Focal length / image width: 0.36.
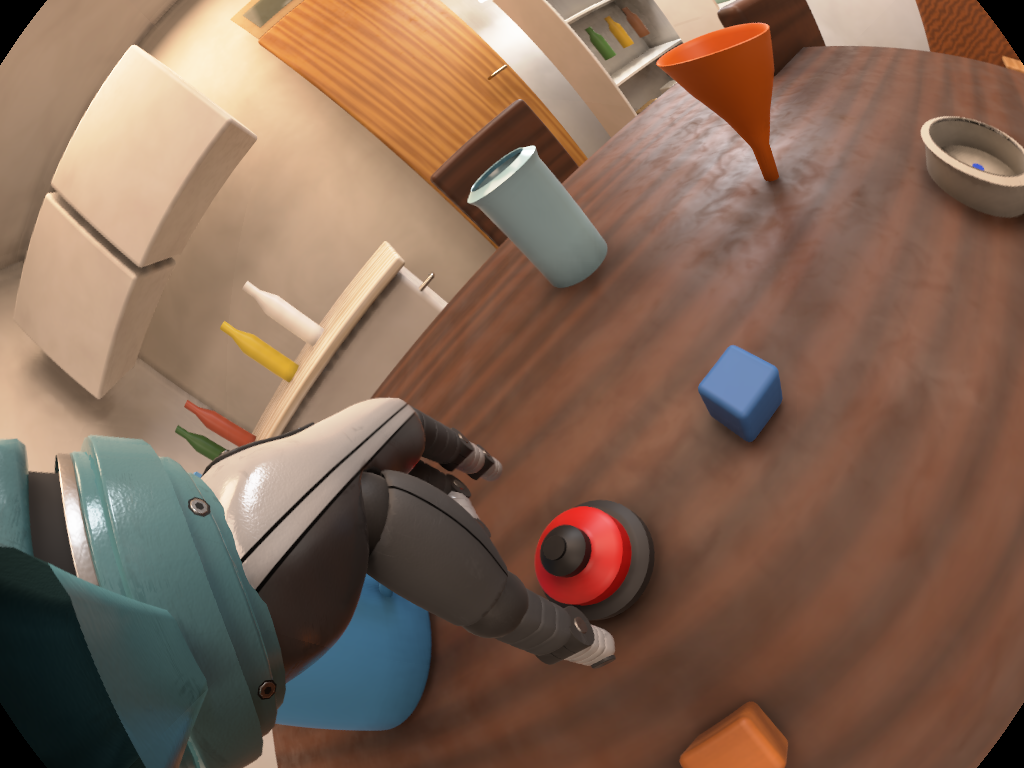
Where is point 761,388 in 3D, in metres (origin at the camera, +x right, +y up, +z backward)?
(0.119, -0.002, -0.145)

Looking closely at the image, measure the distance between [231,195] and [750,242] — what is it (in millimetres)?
2157

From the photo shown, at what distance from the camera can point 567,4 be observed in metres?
1.175

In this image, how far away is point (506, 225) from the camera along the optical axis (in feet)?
1.032

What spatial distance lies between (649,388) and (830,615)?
178 millimetres

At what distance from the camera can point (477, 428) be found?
336 millimetres

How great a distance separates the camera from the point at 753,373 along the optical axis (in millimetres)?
151

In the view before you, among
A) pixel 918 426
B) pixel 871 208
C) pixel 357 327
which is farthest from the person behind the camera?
pixel 357 327

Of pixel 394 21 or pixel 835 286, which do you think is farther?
pixel 394 21

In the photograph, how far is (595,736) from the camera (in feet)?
0.405

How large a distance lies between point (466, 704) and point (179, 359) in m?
2.393

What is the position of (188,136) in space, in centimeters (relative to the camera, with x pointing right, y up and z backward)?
(-107.0, 81.8, -65.1)

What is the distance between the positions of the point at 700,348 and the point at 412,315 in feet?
3.197

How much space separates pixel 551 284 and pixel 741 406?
274 mm

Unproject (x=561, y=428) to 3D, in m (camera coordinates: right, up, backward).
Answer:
(0.037, -0.033, -0.267)

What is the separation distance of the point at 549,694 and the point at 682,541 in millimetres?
118

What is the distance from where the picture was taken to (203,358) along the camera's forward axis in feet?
5.233

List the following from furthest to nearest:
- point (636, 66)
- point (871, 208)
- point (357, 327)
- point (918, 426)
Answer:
point (636, 66)
point (357, 327)
point (871, 208)
point (918, 426)

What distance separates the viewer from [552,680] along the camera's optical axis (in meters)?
0.160

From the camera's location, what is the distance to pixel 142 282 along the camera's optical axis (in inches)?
32.34

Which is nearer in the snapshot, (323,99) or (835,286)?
(835,286)

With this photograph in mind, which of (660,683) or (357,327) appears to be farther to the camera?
(357,327)

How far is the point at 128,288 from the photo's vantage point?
0.754m
